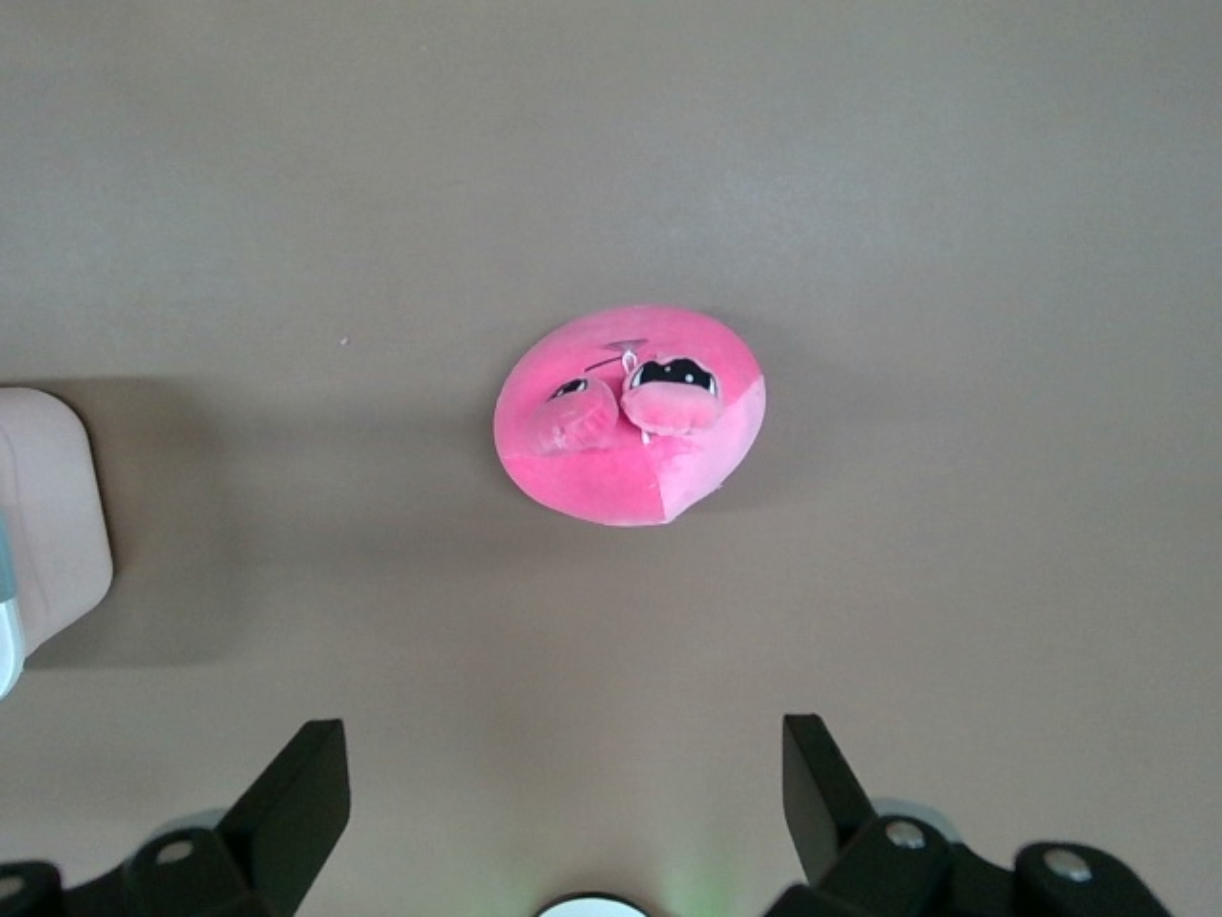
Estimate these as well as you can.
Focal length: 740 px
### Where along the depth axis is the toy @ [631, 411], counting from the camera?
Around 0.417 m

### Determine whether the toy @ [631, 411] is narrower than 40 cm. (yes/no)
Yes

